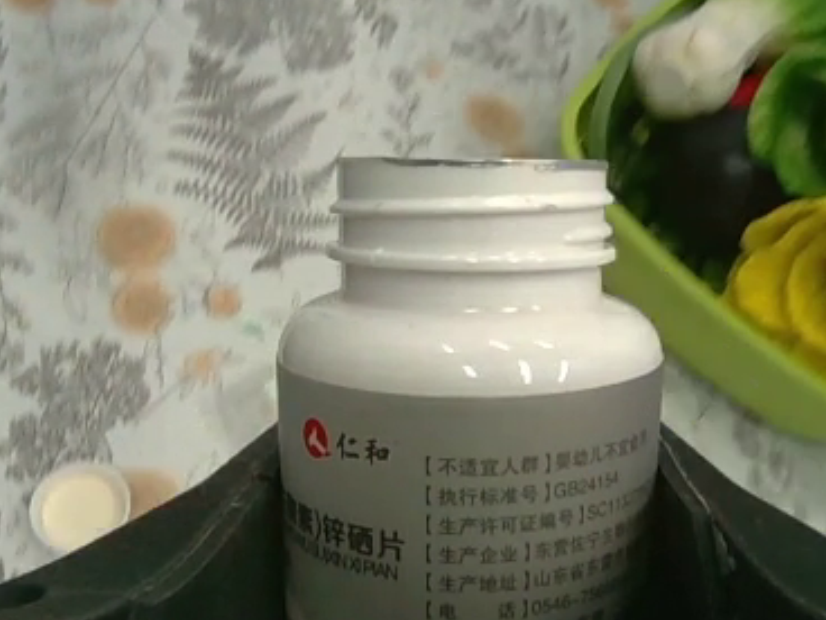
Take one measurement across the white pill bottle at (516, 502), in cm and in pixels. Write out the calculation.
Physical size ≈ 4.5 cm
Opposite edges: (286, 502), (647, 502)
Size in the image = 647 − 286 = 361 px
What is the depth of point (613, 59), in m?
0.505
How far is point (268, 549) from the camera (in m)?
0.109
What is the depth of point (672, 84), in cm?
47.8
